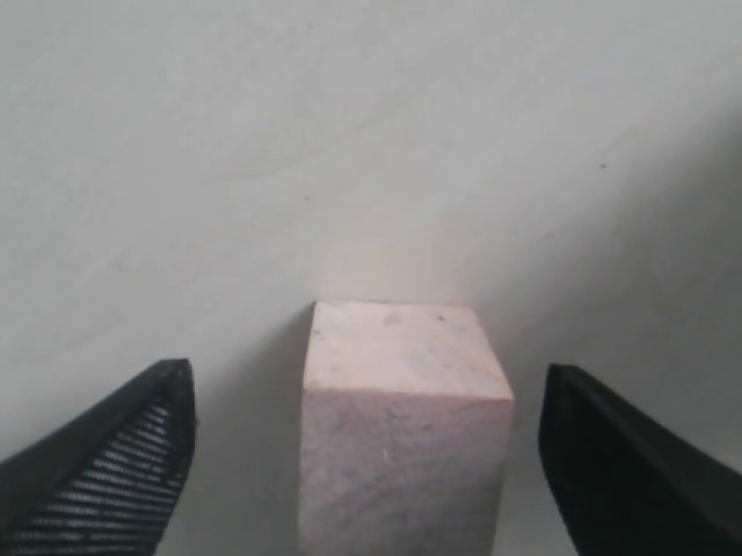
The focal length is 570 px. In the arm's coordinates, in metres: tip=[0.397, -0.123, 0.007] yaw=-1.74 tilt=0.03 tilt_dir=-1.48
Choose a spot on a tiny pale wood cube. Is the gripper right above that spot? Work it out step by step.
Tiny pale wood cube: pixel (400, 418)
Going straight down, the gripper lands at: (376, 404)
Error right in the picture ≈ 0.003 m
Error up in the picture ≈ 0.011 m (as if seen from straight overhead; perspective puts the point's pixel below the landing spot)
Picture right, in the arm's axes = (cos(yaw), sin(yaw)) = (cos(-1.74), sin(-1.74)) = (-0.168, -0.986)
Picture up, in the arm's axes = (-sin(yaw), cos(yaw)) = (0.986, -0.168)
Move = error right × picture right + error up × picture up = 0.003 × (-0.168, -0.986) + 0.011 × (0.986, -0.168) = (0.010, -0.005) m
Target = tip + move = (0.397, -0.123) + (0.010, -0.005) = (0.407, -0.128) m
Distance to move = √(0.010² + (-0.005)²) = 0.011 m
Lined up (within 0.02 m)? 0.011 < 0.02, so yes
